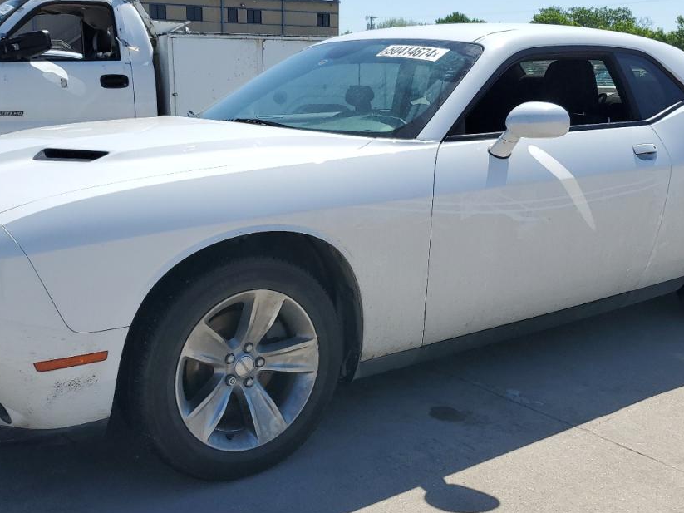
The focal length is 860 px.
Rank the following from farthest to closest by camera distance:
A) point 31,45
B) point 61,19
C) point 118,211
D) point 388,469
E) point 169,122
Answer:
point 61,19
point 31,45
point 169,122
point 388,469
point 118,211

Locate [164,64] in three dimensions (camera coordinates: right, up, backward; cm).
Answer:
(-167, 180, -802)

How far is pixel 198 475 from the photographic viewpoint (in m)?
2.84

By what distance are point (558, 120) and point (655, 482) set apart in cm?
133

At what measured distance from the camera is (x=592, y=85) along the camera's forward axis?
13.9ft

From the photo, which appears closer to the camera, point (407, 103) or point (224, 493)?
point (224, 493)

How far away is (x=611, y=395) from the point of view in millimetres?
3800

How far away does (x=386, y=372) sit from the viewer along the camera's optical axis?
395 cm

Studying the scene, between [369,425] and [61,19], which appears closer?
[369,425]

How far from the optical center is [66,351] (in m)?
2.49

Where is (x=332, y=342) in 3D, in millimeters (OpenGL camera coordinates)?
(-33, -308, -3079)

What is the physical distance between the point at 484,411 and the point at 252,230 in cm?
140

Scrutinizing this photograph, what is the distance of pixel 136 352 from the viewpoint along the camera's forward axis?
2.66 meters

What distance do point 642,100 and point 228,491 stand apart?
9.06ft

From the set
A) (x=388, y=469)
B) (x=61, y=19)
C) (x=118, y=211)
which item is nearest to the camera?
(x=118, y=211)

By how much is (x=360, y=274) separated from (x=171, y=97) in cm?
545

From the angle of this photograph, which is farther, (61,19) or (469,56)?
(61,19)

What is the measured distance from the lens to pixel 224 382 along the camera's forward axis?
2.88 metres

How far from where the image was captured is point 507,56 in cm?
359

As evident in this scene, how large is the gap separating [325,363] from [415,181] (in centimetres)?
74

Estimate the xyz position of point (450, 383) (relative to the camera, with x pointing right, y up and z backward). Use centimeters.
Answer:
(50, -58, -391)

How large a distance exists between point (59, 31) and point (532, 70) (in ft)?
21.9

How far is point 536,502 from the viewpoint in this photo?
2.86m
